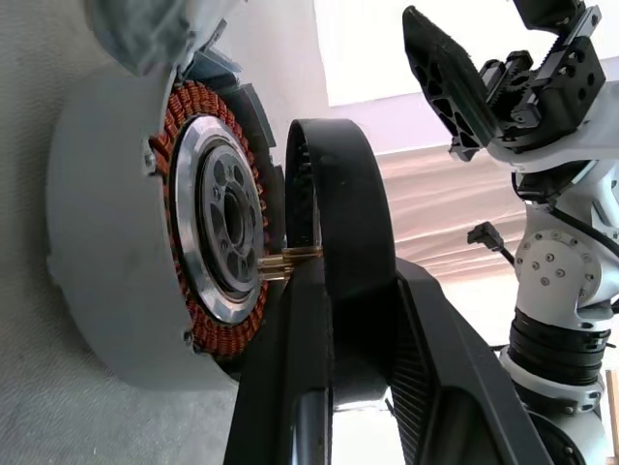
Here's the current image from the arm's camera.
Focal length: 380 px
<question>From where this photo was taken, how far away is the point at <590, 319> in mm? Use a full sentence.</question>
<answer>The distance from the camera to the point at <590, 319> is 233 mm.</answer>
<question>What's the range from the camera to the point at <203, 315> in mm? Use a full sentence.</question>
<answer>The point at <203, 315> sits 125 mm from the camera.</answer>
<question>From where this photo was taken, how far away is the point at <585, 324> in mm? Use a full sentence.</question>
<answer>The camera is separated from the point at <585, 324> by 236 mm.</answer>
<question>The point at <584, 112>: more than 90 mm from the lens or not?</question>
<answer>Yes</answer>
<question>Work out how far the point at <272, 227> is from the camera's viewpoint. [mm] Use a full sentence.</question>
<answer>Along the camera's viewing axis, the point at <272, 227> is 194 mm out.</answer>
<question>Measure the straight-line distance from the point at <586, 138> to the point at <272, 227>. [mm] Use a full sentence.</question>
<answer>The distance separating the point at <586, 138> and the point at <272, 227> is roughly 161 mm.</answer>
